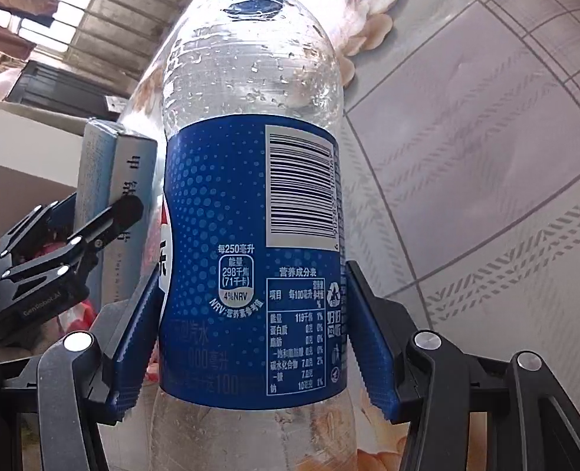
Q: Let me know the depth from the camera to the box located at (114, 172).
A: approximately 217mm
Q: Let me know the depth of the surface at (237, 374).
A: approximately 86mm
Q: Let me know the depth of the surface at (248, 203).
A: approximately 92mm
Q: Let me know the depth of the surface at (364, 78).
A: approximately 194mm
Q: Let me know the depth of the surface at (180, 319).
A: approximately 92mm
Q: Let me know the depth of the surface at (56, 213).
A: approximately 250mm
